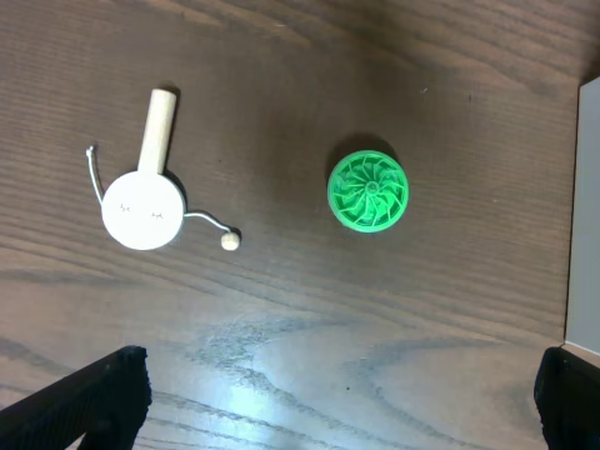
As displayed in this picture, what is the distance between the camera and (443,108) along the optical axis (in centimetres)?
27.9

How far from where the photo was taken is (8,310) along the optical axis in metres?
0.277

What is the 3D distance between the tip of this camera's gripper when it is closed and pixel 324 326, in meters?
0.184

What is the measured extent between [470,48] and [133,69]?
9.23 inches

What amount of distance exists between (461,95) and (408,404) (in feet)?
0.721

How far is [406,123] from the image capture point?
0.916ft

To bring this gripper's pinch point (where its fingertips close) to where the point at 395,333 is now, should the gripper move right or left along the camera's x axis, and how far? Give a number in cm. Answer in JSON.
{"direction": "right", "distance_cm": 5.8}

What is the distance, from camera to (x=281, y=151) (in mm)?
279

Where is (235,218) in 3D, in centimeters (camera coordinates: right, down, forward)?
(-4.2, -0.5, 27.8)

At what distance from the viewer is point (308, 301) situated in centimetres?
27.6

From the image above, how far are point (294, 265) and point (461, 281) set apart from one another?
0.385ft

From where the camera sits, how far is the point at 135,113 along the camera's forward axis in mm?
281

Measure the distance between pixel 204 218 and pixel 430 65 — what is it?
0.623ft

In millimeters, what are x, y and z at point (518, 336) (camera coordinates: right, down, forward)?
(155, 79, 274)

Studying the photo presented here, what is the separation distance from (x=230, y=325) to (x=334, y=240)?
9.0 cm

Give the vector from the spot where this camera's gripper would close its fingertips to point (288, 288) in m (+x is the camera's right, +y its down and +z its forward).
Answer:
(-0.015, 0.009, 0.182)

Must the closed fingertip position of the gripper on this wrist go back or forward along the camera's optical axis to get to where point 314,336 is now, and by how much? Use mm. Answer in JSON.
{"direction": "forward", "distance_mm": 180}

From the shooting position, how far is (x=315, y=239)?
277 mm

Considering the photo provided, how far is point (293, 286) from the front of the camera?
27.6 cm

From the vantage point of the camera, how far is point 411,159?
0.913ft

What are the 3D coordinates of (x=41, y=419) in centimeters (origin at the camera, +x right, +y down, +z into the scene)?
(-4.0, 3.0, 6.7)

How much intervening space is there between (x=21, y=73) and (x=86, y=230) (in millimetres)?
112
